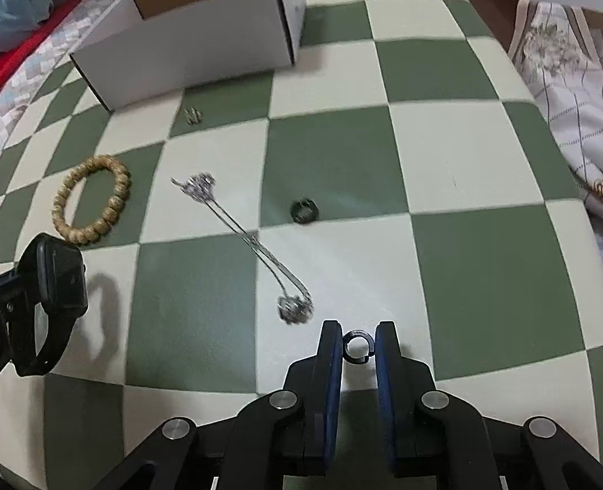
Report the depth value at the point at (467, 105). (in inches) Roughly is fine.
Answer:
about 7 in
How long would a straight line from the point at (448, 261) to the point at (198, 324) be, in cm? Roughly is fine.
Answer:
about 12 cm
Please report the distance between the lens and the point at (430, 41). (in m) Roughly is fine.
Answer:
about 0.23 m
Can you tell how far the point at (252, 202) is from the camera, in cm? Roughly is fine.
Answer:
about 19 cm
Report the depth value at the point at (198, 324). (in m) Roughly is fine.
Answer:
about 0.16 m
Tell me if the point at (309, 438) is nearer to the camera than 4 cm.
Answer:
no
